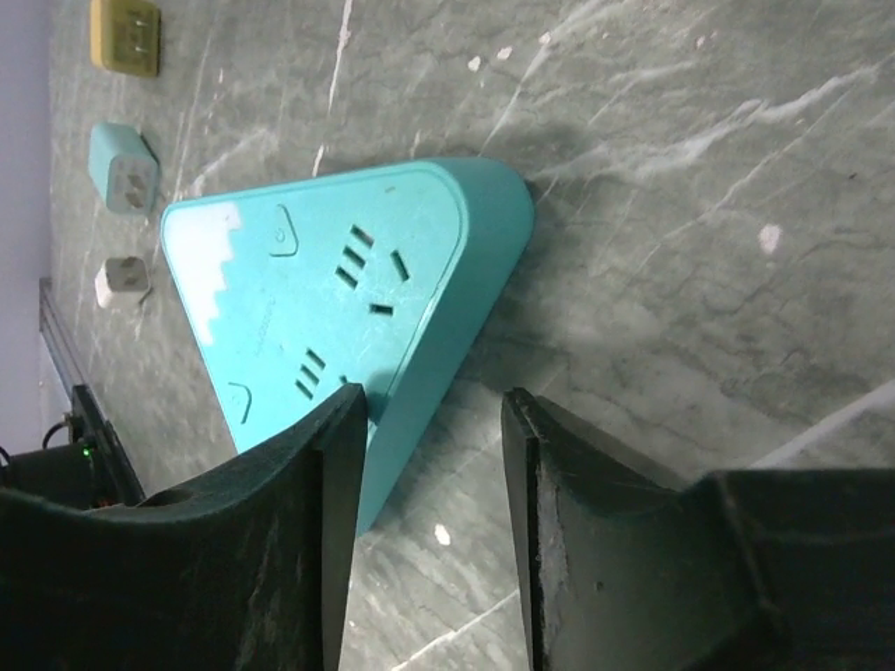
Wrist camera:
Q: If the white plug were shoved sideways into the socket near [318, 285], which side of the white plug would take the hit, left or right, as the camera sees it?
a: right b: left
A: a
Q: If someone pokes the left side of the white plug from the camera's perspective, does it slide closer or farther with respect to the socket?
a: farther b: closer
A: b
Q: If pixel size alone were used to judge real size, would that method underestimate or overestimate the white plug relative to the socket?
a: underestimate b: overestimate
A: a
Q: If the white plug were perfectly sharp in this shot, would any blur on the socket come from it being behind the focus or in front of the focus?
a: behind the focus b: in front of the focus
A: b
